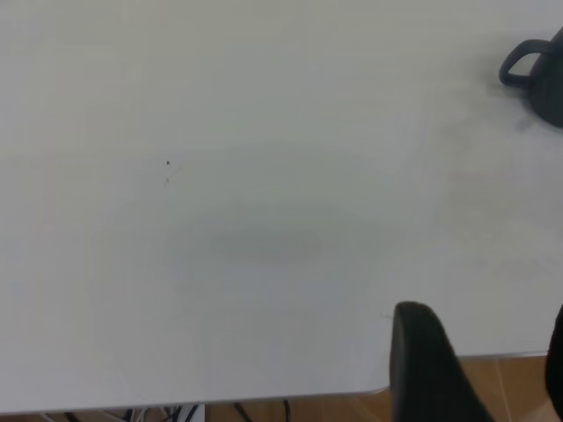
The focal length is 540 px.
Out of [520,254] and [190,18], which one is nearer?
[520,254]

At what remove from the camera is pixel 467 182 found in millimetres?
536

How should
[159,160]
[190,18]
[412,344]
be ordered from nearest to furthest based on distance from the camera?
[412,344] → [159,160] → [190,18]

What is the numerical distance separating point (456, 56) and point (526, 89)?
0.277 feet

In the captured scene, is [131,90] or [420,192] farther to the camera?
[131,90]

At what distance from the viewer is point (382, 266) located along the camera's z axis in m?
0.50

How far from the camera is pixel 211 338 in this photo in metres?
0.47

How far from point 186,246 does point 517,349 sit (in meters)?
0.31

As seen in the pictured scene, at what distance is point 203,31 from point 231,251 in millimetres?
278

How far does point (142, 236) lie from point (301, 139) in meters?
0.19

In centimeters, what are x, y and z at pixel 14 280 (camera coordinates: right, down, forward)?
(-25.1, 5.8, 50.1)

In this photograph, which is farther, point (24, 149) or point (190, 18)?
point (190, 18)

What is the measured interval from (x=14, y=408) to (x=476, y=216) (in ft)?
1.46

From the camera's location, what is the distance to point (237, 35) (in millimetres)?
622

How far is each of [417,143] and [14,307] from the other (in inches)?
16.37

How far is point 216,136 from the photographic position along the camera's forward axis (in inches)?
22.21

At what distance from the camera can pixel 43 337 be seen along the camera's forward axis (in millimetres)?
478

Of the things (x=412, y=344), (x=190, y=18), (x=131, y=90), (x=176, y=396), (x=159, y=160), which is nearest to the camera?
(x=412, y=344)

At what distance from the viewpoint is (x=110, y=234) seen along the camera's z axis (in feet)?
1.70

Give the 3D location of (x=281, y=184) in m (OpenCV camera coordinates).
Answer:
(-0.007, -0.033, 0.539)

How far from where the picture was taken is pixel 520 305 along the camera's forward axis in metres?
0.48

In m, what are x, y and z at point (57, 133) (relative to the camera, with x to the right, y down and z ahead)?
(-0.241, -0.088, 0.569)

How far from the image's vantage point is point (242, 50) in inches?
24.12
